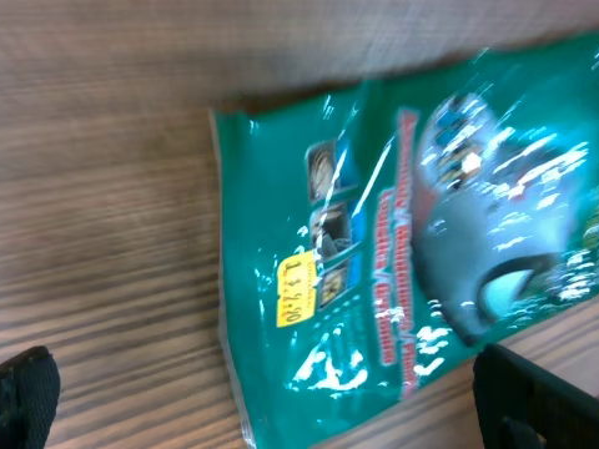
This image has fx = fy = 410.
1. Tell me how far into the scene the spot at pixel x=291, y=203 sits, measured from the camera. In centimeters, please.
I'd say 11.3 cm.
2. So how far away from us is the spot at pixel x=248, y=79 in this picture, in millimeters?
The depth is 108 mm.
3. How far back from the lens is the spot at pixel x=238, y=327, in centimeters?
It's roughly 12.2 cm from the lens.
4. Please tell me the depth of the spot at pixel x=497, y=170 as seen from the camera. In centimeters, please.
15.1 cm, roughly.
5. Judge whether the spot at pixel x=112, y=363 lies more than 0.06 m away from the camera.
yes
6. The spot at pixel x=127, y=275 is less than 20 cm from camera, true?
yes
